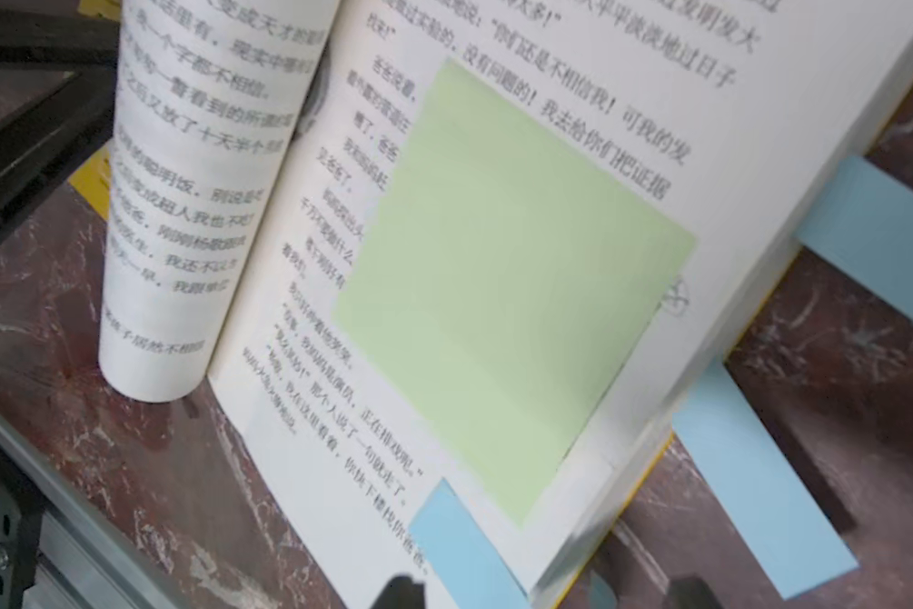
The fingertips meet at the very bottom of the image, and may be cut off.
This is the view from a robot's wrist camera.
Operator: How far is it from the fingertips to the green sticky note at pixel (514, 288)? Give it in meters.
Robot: 0.062
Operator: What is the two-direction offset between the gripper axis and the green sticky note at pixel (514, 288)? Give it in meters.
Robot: 0.007 to the left, 0.020 up
